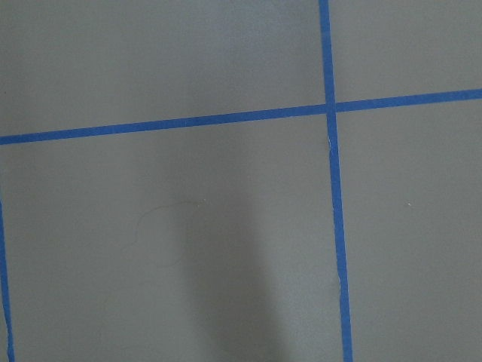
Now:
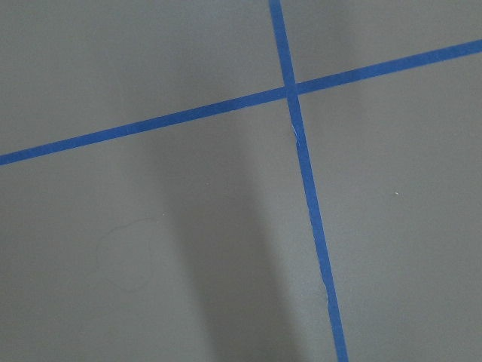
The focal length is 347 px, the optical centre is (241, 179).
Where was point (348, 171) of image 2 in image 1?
[370, 181]
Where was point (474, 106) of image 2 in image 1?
[477, 140]
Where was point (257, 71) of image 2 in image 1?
[305, 88]
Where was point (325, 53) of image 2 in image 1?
[362, 81]
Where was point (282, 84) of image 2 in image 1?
[324, 102]
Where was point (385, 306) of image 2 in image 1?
[389, 302]
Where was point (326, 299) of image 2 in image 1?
[339, 291]
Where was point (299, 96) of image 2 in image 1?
[337, 113]
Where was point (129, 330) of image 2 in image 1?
[156, 304]
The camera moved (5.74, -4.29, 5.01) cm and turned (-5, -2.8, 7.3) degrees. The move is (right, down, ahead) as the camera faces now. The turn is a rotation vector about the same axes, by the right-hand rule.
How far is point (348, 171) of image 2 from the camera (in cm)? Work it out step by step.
In image 1: (370, 181)
Lens distortion: small
With the camera's turn undone = (370, 181) rotated by (5, 2.8, -7.3) degrees = (388, 133)
Disparity in x = 388 − 348 = 40 px
Pixels from centre = 388 − 241 = 147 px
Depth = (focal length × move right − pixels from centre × move ahead) ÷ disparity = (347 × 5.74 − 147 × 5.01) ÷ 40 = (1991.78 − 736.47) ÷ 40 = 1255.31 ÷ 40 = 31.4 cm
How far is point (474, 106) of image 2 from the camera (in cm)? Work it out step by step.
In image 1: (477, 140)
Lens distortion: small
With the camera's turn undone = (477, 140) rotated by (5, 2.8, -7.3) degrees = (498, 74)
Disparity in y = 74 − 106 = -32 px
Pixels from centre = 74 − 179 = -105 px
Depth = (focal length × move down − pixels from centre × move ahead) ÷ disparity = (347 × (-4.29) − (-105) × 5.01) ÷ (-32) = (-1488.63 − (-526.05)) ÷ (-32) = -962.58 ÷ (-32) = 30.1 cm
